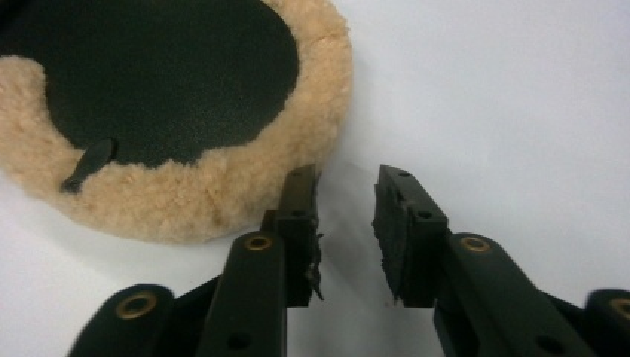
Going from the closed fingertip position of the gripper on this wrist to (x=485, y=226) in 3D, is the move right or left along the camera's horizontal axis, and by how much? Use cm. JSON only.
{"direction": "right", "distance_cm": 5.8}

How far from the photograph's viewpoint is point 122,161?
0.100m

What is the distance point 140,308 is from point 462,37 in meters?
0.185

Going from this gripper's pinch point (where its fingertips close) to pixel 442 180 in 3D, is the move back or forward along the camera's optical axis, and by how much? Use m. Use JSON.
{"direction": "forward", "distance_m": 0.021}

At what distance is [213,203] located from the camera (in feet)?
0.316

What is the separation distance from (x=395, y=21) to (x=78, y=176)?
0.161 m

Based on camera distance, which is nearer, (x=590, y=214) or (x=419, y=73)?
(x=590, y=214)

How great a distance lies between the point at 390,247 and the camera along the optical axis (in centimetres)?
8.6

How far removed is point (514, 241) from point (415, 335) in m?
0.054

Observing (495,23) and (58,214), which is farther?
(495,23)

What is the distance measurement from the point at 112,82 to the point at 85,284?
71 mm

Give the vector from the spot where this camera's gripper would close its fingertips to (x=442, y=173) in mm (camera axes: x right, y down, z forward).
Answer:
(45, -9, 23)

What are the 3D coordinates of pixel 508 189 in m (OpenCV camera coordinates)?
(0.081, 0.005, 0.133)

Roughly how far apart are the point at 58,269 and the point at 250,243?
8.7 centimetres

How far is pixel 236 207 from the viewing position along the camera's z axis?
98 mm

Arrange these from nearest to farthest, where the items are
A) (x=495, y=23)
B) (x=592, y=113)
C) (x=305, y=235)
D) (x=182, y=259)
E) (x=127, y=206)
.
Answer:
(x=305, y=235) → (x=127, y=206) → (x=182, y=259) → (x=592, y=113) → (x=495, y=23)

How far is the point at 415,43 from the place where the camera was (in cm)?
16.6

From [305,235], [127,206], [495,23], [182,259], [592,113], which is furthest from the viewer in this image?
[495,23]

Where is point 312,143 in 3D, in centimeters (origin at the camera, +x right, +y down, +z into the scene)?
(-0.1, -1.1, 10.5)

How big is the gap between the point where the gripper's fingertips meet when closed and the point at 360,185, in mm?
21

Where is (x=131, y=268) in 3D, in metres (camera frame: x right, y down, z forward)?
(-0.064, 0.032, 0.113)

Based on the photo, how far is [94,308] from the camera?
0.107 meters

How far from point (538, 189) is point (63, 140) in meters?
0.177

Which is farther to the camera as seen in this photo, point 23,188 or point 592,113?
point 592,113

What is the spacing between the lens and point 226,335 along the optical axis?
0.158ft

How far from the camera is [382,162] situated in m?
0.135

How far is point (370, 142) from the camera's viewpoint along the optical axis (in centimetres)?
13.9
